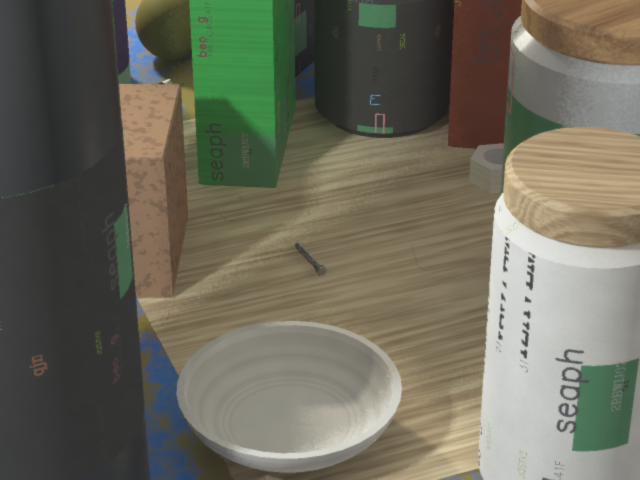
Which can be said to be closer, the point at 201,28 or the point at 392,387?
the point at 392,387

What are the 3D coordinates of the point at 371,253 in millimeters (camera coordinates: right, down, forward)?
(24, 6, 727)

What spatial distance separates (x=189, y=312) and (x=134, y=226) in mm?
45

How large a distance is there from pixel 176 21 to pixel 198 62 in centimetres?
14.0

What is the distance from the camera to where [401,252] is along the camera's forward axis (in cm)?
72.8

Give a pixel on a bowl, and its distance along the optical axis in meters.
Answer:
(289,395), 0.630 meters

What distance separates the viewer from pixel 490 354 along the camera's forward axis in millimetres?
554

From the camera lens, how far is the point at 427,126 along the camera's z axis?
0.822 metres

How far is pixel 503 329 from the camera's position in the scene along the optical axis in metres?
0.539

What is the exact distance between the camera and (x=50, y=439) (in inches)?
20.43

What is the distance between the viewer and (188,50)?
890 mm

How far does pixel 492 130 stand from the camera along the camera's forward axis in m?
0.804

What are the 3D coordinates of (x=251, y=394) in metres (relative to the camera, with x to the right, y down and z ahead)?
(-0.028, 0.062, 0.630)

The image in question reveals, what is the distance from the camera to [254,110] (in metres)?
0.756

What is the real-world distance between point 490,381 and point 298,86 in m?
0.354

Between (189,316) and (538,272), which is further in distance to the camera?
(189,316)

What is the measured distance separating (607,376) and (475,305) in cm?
16.6

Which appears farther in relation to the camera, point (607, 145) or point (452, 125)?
point (452, 125)
